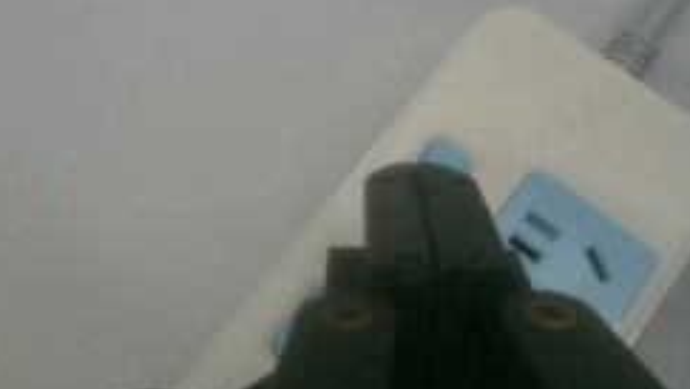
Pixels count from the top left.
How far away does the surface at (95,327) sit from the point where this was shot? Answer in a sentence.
It's 16.4 centimeters away.
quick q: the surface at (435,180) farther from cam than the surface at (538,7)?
No.
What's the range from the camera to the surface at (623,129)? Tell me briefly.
14.3 centimeters.
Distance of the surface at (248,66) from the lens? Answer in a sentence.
I'd say 18.0 centimeters.
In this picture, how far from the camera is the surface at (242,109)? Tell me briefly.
Estimated at 17.7 centimeters.
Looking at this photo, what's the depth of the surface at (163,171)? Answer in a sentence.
The depth is 17.3 centimeters.
